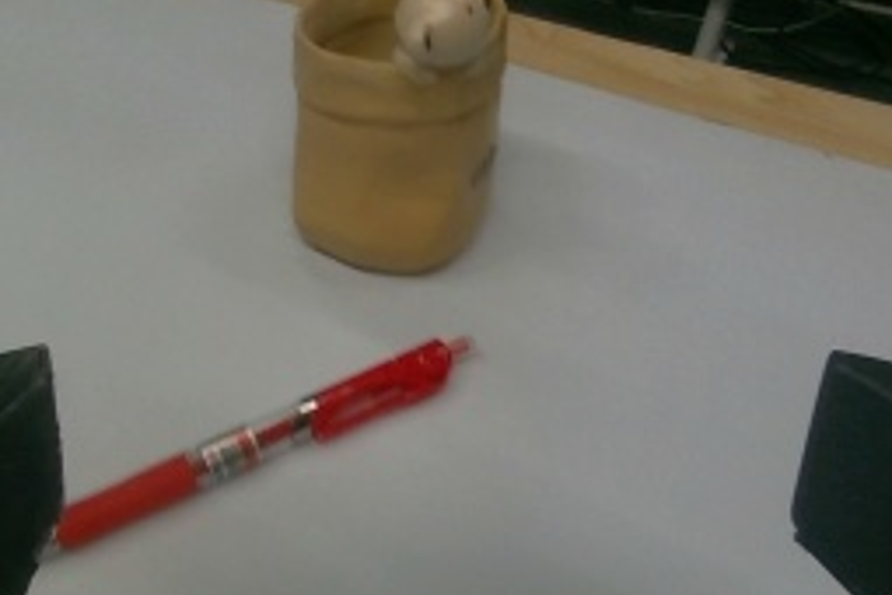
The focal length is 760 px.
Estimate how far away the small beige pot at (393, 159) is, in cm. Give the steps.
Real size ≈ 6.4 cm
Opposite edges: (299, 119), (494, 119)
Apparent size = 494 - 299 = 195 px
Depth = focal length · real size / apparent size = 760 · 6.4 / 195 = 24.9 cm
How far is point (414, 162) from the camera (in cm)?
24.4
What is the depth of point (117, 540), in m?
0.21
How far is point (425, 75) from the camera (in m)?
0.22
